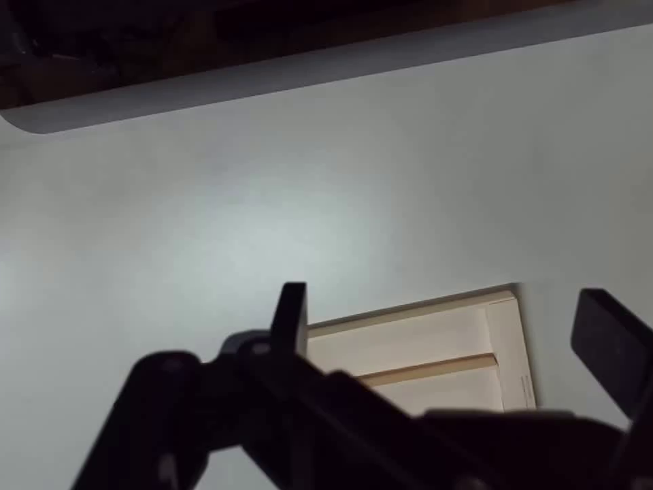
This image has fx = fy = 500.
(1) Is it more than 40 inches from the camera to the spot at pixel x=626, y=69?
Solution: No.
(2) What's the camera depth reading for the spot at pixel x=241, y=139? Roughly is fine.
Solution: 22 inches.
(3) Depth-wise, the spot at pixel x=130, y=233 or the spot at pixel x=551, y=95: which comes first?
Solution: The spot at pixel x=551, y=95.
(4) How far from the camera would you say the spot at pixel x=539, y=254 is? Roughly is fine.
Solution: 23 inches.
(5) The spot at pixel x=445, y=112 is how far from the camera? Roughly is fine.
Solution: 21 inches.
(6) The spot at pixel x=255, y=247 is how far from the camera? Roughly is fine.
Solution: 24 inches.
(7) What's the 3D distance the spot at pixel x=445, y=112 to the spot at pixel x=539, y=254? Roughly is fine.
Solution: 8 inches.
